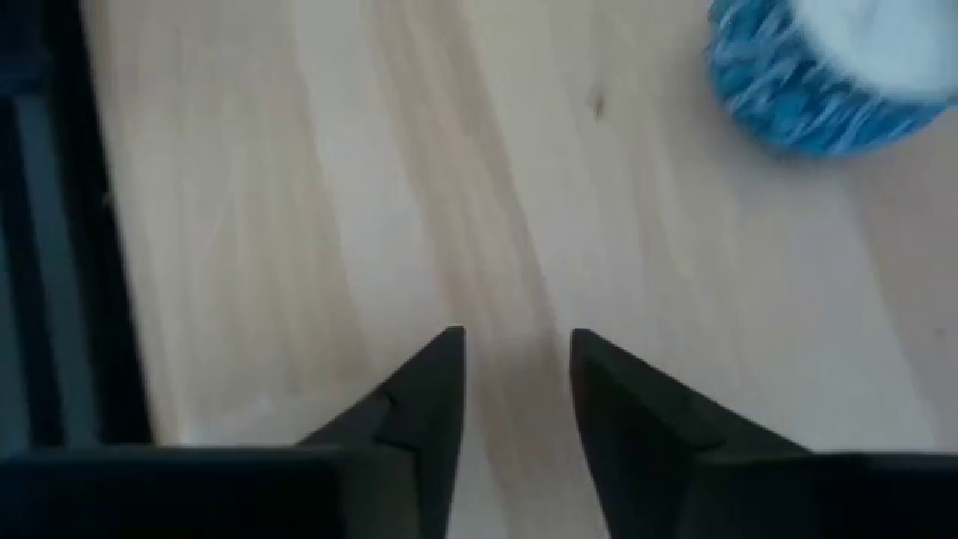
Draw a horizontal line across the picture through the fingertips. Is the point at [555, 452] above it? No.
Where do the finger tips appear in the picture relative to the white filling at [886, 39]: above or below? The finger tips appear below the white filling at [886, 39] in the picture.
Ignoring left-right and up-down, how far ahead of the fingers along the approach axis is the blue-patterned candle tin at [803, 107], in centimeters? That'd be 2.4 cm.
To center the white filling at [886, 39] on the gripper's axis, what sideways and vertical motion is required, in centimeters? You'd move 8.6 cm to the right and 6.6 cm up.
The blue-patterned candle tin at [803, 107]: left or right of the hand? For the blue-patterned candle tin at [803, 107], it's right.
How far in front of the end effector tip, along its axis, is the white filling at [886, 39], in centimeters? I'd say 3.0 cm.
